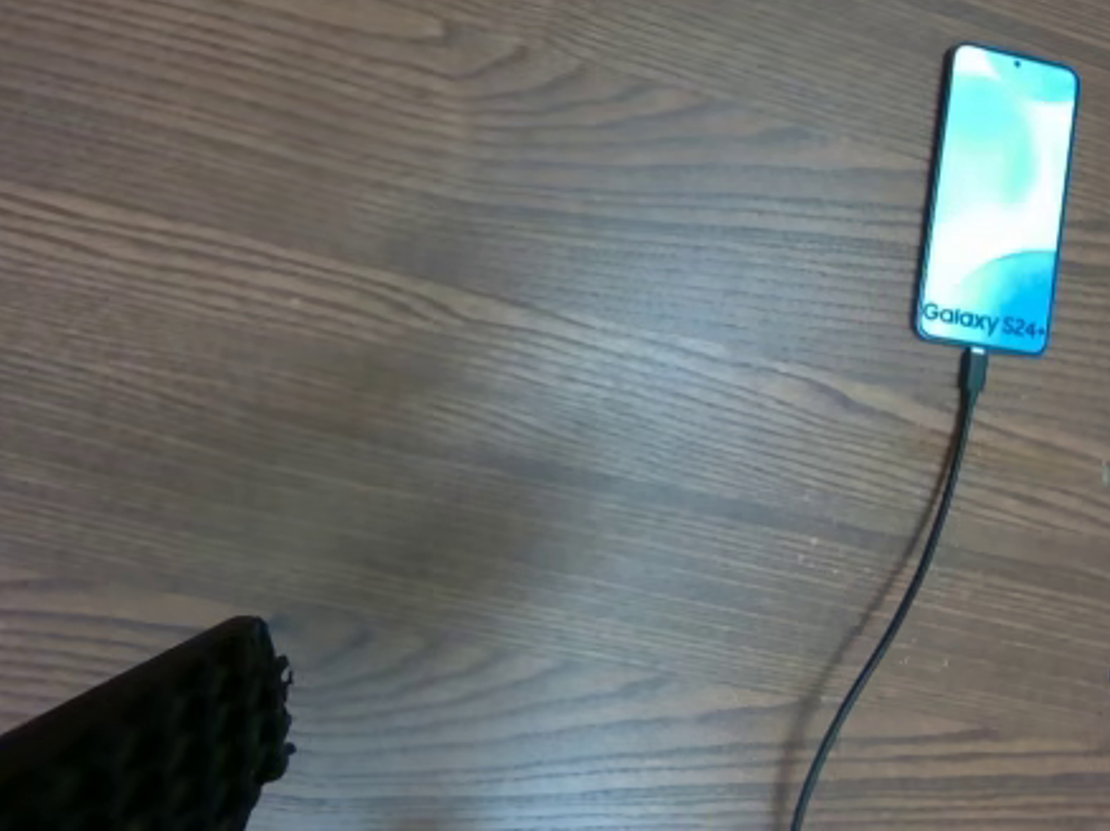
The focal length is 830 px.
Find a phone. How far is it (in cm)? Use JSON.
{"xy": [989, 272], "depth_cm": 42.8}
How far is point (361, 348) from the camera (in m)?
0.38
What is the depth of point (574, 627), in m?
0.39
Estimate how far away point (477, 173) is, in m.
0.39
